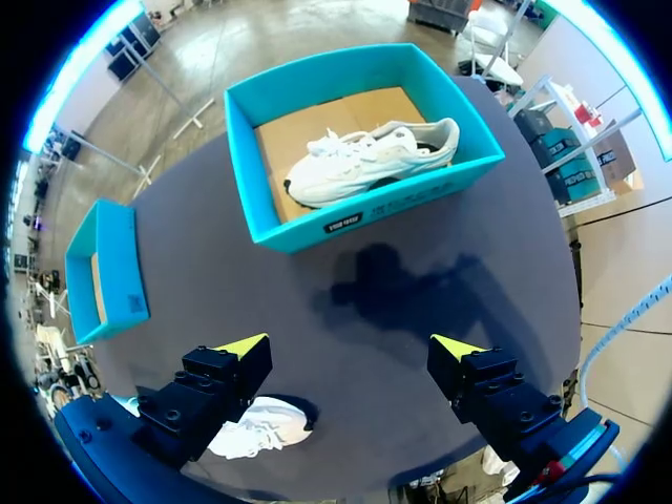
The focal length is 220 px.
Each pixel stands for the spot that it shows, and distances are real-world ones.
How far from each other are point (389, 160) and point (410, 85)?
0.906 feet

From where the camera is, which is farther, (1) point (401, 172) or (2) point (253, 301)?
(2) point (253, 301)

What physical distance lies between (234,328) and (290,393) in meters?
0.162

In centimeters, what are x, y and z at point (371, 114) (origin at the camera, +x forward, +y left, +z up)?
(39.5, -4.3, 30.2)

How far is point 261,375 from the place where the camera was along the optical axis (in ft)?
0.305

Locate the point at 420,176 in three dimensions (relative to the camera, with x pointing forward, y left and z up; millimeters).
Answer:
(243, -83, 97)

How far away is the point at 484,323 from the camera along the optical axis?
368mm

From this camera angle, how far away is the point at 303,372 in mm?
357

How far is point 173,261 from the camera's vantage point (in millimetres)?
368

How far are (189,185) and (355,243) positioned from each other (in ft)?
1.306

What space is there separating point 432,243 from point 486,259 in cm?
12.5

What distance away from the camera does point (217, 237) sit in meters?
0.374

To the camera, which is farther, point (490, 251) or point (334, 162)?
point (490, 251)

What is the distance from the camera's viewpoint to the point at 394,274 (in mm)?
373

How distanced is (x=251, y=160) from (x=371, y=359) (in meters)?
0.397

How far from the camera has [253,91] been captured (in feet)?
0.944

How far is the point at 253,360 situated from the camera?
0.287 ft

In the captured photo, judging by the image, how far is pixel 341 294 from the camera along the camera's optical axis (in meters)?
0.370

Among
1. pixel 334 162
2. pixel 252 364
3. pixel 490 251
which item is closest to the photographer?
pixel 252 364

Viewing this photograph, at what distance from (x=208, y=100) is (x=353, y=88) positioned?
71.63 inches

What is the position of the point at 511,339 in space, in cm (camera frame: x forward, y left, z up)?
(36.6, -35.2, -17.9)

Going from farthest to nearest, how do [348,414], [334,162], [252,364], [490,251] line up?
1. [490,251]
2. [348,414]
3. [334,162]
4. [252,364]

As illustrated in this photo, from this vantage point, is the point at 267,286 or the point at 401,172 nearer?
the point at 401,172
